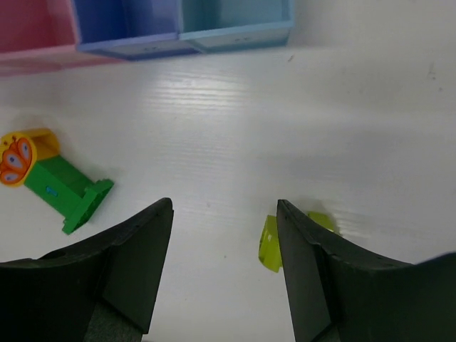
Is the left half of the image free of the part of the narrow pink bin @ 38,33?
no

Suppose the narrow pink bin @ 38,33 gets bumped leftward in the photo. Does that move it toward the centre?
no

